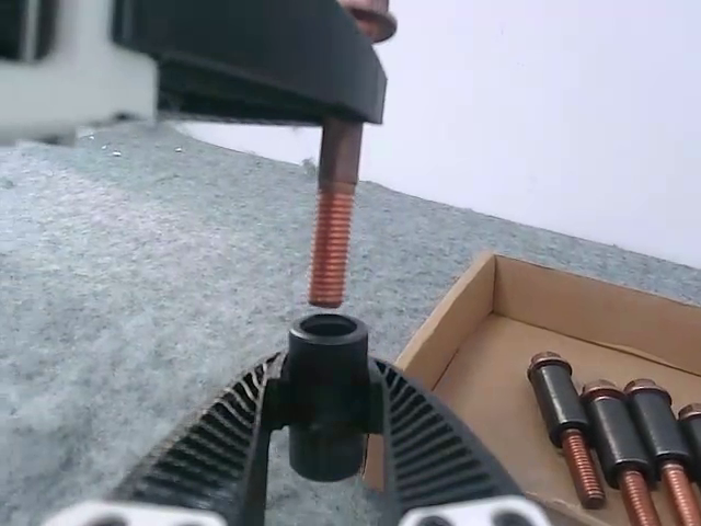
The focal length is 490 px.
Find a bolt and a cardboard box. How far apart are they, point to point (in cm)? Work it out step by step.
Bolt: pixel (563, 413), depth ≈ 21.2 cm
Cardboard box: pixel (512, 309), depth ≈ 29.9 cm
Difference in the image plane ≈ 3.7 cm
Depth difference = 29.9 − 21.2 = 8.7 cm
Straight-line distance = √(difference in the image plane² + depth difference²) = √(3.7² + 8.7²) = 9.5 cm
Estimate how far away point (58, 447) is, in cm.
20.2
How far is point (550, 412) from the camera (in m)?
0.217
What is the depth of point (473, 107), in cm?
43.5
